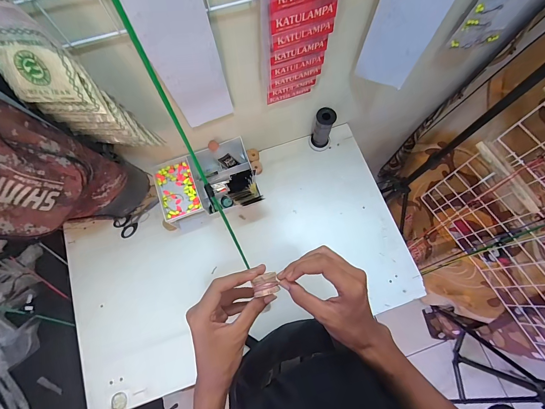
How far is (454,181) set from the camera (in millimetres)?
814

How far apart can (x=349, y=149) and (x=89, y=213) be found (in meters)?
0.641

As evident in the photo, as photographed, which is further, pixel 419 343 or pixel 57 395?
pixel 419 343

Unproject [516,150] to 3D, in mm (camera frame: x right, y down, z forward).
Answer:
(521, -115, 595)

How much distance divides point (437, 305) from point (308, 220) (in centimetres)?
91.9

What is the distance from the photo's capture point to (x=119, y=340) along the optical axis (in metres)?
0.658

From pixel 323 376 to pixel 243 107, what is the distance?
510 millimetres

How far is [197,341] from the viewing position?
31.0cm

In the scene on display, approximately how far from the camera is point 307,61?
1.594 ft

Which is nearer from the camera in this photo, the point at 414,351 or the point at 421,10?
the point at 421,10

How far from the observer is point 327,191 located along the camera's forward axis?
74.7 cm

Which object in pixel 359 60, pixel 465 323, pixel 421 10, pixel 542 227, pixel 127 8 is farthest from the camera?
pixel 465 323

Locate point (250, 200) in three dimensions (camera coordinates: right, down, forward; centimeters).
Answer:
(-5.2, -1.0, 65.2)

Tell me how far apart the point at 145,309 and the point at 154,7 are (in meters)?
0.629

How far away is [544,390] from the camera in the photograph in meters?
0.830

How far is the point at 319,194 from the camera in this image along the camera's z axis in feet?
2.443

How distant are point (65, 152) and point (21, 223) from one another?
119 mm

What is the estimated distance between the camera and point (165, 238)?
716 millimetres

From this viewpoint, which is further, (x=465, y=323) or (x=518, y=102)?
(x=465, y=323)

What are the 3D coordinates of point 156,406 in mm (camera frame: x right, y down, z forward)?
(-336, 583, 803)

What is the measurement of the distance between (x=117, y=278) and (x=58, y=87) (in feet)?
1.620

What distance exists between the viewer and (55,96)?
13.66 inches

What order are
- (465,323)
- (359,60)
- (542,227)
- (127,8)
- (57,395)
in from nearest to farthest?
(127,8) → (359,60) → (57,395) → (542,227) → (465,323)
